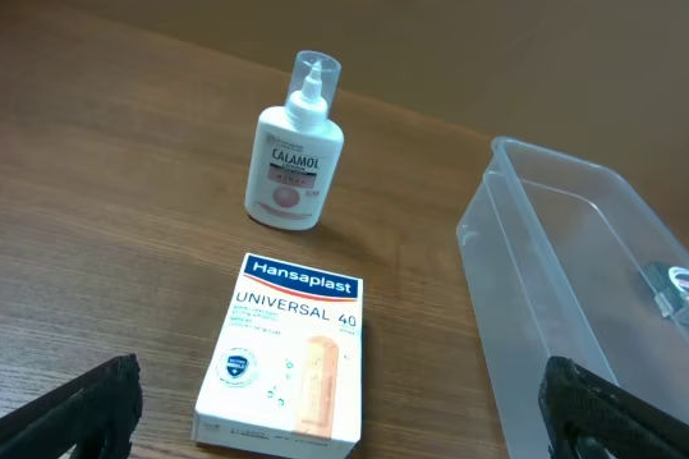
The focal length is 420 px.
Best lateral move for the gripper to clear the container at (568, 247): left.
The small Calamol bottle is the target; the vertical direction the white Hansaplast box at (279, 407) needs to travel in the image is up.
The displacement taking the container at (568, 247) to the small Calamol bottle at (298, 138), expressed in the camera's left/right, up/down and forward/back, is 25 centimetres left, 8 centimetres up and 11 centimetres back.
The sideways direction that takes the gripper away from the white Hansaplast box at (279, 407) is right.
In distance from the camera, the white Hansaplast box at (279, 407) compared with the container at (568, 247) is closer.
